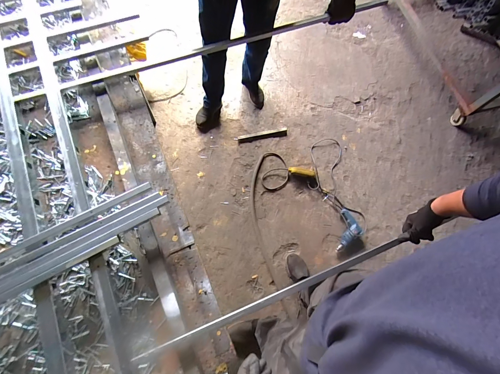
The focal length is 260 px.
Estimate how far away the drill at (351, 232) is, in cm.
152.6
